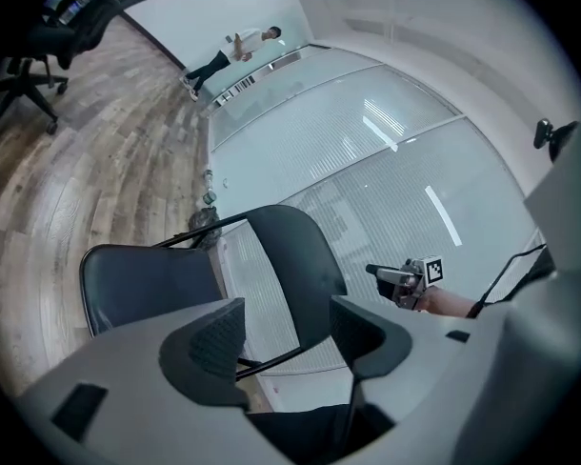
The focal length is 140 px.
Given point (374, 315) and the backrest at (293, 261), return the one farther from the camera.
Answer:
The backrest at (293, 261)
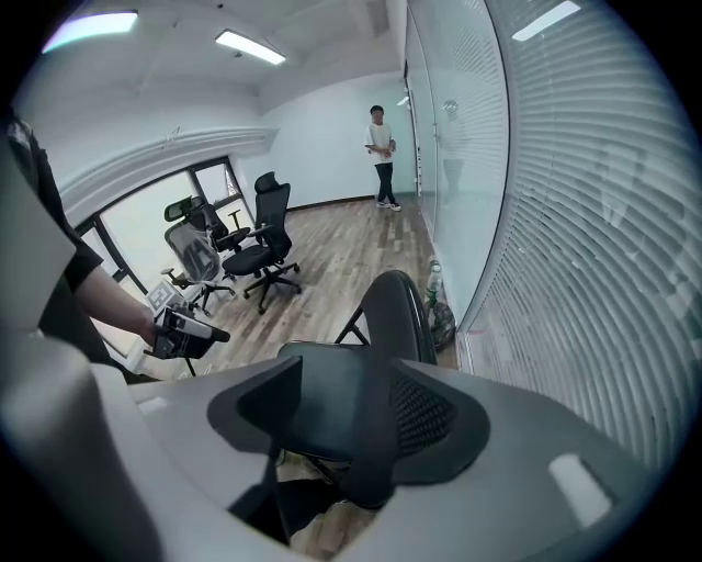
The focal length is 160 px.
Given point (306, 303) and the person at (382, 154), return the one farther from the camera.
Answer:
The person at (382, 154)
